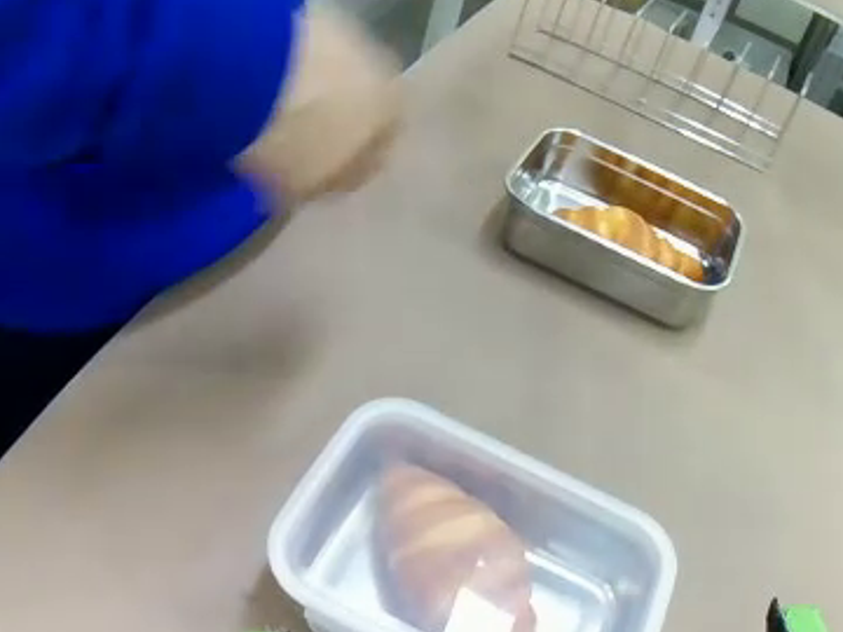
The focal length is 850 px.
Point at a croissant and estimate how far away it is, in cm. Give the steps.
Position in the image: (617, 225)
Endpoints: (581, 207), (703, 266)
Apparent size = sqrt((703 - 581)^2 + (266 - 207)^2) = 136 px
Physical size ≈ 11.1 cm
Distance from the camera = focal length * physical size / apparent size = 850 * 11.1 / 136 = 69.4 cm
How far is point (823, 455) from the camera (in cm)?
60.8
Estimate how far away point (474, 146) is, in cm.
73.6
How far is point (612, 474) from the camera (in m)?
0.545
